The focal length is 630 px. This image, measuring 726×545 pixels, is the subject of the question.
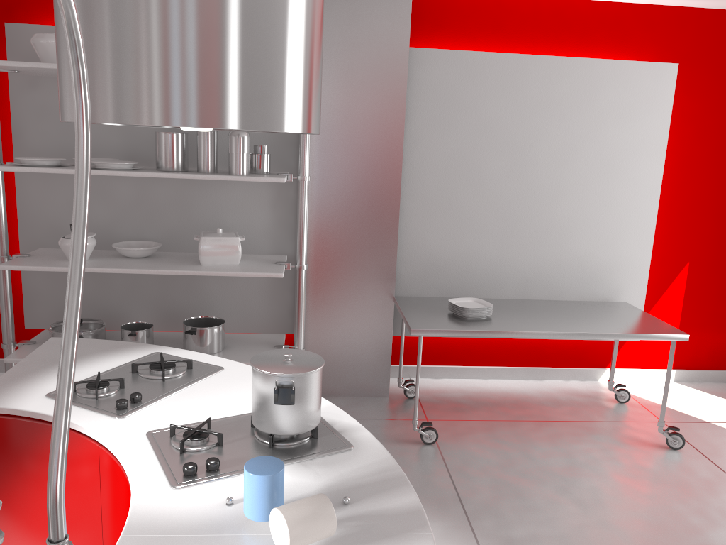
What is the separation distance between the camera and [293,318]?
4.04 meters

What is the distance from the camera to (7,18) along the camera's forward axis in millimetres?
3821

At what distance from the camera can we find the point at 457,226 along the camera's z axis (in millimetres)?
4003

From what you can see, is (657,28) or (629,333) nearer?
(629,333)

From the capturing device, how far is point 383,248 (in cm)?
392

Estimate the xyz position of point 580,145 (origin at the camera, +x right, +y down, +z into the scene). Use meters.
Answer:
(1.37, -0.80, 3.96)

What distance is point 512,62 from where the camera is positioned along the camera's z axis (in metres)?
3.82

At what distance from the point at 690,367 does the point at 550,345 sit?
1.10 m

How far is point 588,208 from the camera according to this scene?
13.3 ft

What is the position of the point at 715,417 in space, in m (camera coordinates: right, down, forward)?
(2.27, 0.94, 4.06)

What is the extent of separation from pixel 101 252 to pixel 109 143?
0.65 metres

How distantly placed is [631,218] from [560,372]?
1224mm

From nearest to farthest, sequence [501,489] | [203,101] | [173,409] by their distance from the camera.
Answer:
1. [203,101]
2. [173,409]
3. [501,489]

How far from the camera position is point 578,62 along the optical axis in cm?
385

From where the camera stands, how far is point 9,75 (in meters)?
3.61

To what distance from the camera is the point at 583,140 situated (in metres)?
3.95

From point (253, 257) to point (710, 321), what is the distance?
131 inches

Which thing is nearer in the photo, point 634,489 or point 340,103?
point 634,489

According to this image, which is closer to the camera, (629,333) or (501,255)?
(629,333)

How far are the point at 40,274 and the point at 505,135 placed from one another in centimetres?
299

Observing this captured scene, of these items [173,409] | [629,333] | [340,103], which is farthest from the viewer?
[340,103]

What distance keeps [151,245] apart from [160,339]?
1.87ft

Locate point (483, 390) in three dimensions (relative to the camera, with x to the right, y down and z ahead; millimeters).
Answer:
(827, 812, 4327)
